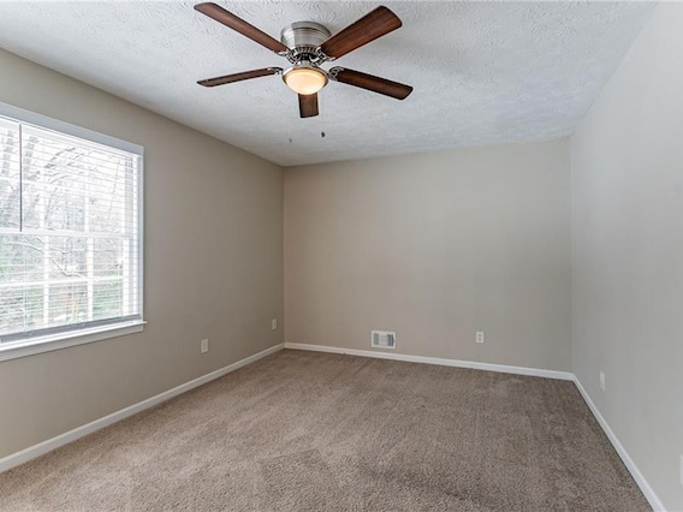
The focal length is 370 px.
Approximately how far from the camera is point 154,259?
123 inches

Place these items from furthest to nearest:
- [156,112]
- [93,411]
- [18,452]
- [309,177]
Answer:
[309,177]
[156,112]
[93,411]
[18,452]

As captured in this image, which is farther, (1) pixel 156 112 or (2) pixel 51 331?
(1) pixel 156 112

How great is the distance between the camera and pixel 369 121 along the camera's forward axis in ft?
11.0

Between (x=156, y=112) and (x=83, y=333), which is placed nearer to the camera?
(x=83, y=333)

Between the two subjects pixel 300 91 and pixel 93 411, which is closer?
pixel 300 91

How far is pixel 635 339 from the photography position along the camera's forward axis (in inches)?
82.5

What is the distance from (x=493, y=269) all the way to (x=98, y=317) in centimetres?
375

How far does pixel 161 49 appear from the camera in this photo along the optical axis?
217cm

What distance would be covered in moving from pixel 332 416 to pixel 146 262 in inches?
78.1

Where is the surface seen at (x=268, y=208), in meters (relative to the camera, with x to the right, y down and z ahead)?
(-0.94, -0.61, 4.73)

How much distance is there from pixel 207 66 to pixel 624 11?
7.59 feet

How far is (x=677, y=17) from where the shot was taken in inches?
63.8

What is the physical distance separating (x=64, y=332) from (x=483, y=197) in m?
4.01

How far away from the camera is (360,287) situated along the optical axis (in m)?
4.69

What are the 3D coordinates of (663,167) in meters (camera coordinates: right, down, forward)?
(1.53, -0.42, 1.77)

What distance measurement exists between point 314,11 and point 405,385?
10.3 feet

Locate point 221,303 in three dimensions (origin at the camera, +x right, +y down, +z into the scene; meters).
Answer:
(-1.27, 0.50, 3.89)

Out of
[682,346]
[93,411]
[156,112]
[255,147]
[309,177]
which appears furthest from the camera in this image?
[309,177]

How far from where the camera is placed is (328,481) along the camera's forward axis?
82.0 inches

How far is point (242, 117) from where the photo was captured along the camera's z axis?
10.6 ft

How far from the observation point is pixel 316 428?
8.93 feet

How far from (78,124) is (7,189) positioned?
66cm
